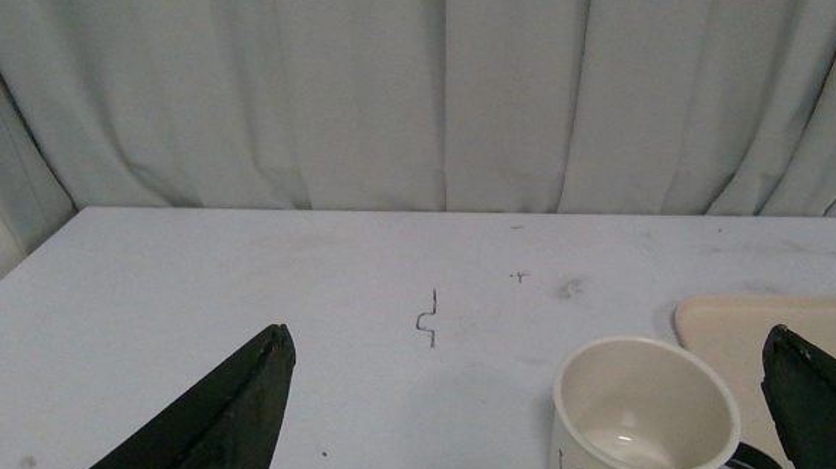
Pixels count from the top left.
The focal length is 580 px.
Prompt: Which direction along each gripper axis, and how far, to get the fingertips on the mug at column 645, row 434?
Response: right by 4.3 in, down by 9.6 in, forward by 6.7 in

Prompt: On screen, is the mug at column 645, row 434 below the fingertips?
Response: yep

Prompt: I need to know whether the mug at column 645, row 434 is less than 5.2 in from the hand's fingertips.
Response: nope

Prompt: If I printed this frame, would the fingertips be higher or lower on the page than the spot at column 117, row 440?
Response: higher

